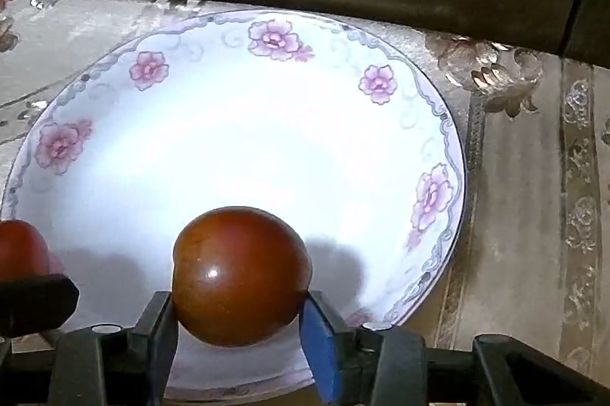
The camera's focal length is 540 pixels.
<question>Should the camera pan left to bring the patterned beige cloth seen at x=592, y=254 to the centre of the shot?</question>
<answer>No</answer>
<question>If this photo were rotated 90 degrees counterclockwise, would the patterned beige cloth seen at x=592, y=254 end up nearer the top or bottom?</question>
<answer>Top</answer>
